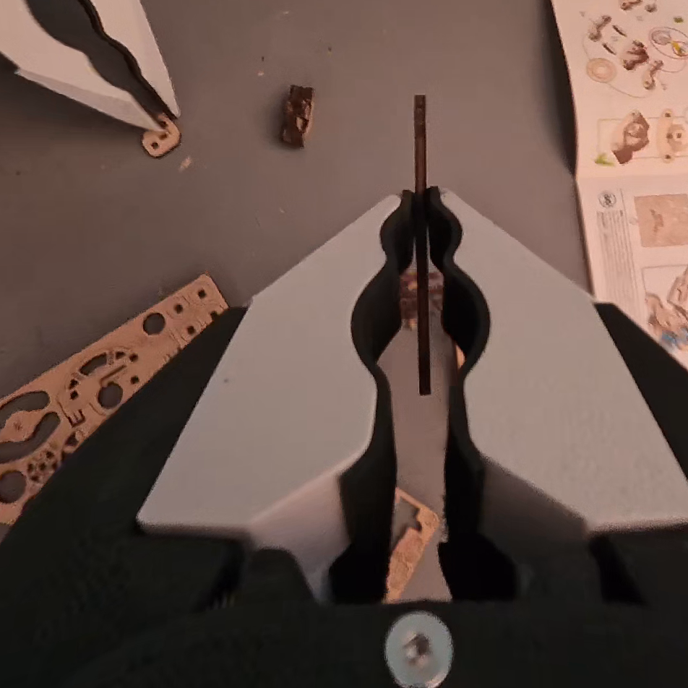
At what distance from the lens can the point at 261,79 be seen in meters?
0.297

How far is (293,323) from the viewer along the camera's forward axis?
0.313 feet

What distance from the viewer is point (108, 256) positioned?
297 mm

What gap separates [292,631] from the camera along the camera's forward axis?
5.8 cm

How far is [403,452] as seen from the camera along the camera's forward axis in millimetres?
273

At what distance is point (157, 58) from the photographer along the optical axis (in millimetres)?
270
